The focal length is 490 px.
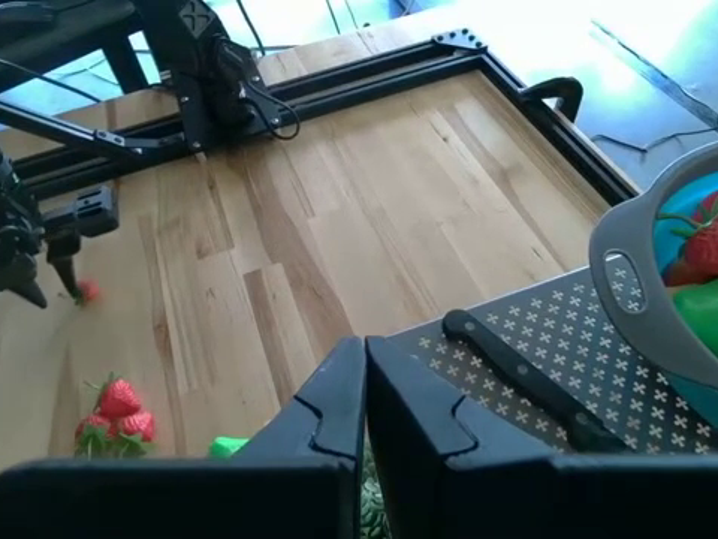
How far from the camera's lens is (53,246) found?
0.418 meters

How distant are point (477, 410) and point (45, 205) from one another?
68.1cm

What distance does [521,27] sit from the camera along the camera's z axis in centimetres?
234.7

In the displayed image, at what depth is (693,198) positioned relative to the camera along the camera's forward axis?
0.946 ft

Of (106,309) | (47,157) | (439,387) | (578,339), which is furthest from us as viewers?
(47,157)

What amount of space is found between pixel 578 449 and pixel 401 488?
23.7 centimetres

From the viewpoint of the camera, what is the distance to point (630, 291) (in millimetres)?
239

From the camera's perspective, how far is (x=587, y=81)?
2.075 metres

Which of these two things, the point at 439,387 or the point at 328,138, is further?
the point at 328,138

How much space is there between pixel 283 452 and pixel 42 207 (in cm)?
67.9

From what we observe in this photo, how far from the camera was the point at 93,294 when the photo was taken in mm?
508

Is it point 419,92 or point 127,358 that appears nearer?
point 127,358

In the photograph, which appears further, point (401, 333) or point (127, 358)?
point (127, 358)

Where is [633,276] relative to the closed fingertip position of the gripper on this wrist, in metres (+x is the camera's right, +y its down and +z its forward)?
(0.130, -0.015, 0.134)

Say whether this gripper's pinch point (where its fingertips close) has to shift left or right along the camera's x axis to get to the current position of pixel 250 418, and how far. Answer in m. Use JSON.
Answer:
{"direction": "left", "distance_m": 0.100}

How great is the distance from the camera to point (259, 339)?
0.473 m

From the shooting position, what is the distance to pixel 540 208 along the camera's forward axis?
1.818 ft

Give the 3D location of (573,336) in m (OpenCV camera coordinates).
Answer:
(0.134, 0.042, 0.314)

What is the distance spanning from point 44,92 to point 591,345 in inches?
33.39

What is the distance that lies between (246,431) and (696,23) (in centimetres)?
276.9

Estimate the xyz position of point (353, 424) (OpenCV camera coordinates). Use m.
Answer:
(-0.001, 0.021, 0.065)

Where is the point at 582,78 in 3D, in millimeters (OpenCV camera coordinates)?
(934, -802, 2090)

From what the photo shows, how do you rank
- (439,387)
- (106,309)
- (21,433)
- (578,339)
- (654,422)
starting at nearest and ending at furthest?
(439,387), (654,422), (578,339), (21,433), (106,309)

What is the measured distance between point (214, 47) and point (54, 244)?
29.4 cm

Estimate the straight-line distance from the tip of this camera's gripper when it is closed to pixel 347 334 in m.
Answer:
0.366

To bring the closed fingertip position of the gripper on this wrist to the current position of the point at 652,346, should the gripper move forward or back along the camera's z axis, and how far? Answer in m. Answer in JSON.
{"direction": "forward", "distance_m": 0.114}

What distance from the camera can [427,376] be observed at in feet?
0.272
